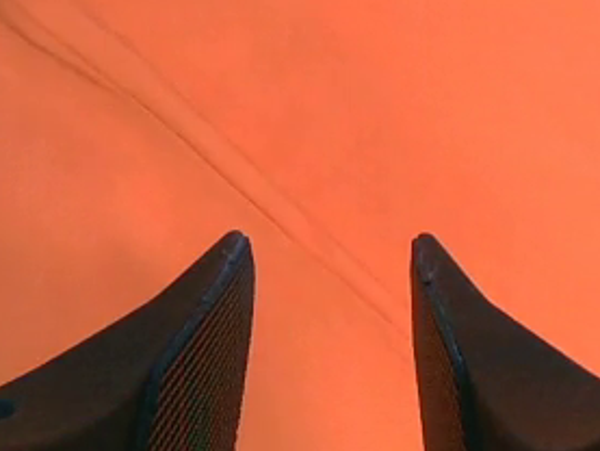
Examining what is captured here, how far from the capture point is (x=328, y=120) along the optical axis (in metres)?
0.27

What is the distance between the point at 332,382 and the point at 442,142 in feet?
0.29

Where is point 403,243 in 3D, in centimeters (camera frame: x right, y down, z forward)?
(3.5, 0.6, 28.2)

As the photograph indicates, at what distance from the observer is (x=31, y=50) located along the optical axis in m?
0.23

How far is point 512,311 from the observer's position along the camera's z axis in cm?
30.1

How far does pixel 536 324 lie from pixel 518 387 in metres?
0.23

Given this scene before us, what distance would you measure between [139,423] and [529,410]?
3.5 cm

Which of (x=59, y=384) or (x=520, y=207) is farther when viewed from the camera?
(x=520, y=207)

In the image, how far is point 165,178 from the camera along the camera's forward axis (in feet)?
0.82

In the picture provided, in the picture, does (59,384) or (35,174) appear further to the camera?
(35,174)

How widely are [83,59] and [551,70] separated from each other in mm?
163

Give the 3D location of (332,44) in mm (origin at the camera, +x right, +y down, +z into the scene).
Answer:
(10, -58, 266)

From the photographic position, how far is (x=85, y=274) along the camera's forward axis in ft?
0.81

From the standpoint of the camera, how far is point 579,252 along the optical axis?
1.017 feet

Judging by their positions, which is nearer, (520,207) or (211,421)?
(211,421)

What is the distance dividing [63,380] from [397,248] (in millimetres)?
202

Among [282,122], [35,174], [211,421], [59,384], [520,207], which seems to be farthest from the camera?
[520,207]

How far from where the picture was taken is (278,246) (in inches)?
10.47

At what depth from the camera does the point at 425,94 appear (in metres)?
0.28

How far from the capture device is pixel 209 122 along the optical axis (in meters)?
0.25

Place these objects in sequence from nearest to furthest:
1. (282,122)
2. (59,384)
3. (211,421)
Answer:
1. (59,384)
2. (211,421)
3. (282,122)

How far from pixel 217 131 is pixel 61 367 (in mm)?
169

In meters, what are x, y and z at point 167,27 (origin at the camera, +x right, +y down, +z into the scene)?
(-0.038, -0.058, 0.247)
